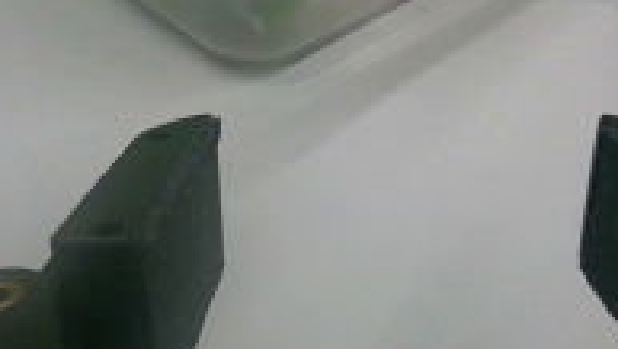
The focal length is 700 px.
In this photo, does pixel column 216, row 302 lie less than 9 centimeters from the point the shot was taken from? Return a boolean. false
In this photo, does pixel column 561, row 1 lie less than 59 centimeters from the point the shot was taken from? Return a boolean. true
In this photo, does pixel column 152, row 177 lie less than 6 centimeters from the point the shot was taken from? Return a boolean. false
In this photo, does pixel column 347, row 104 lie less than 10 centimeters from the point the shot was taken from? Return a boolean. false
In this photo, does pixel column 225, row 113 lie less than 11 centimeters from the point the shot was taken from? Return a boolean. false
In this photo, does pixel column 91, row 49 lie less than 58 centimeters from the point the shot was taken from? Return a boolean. true
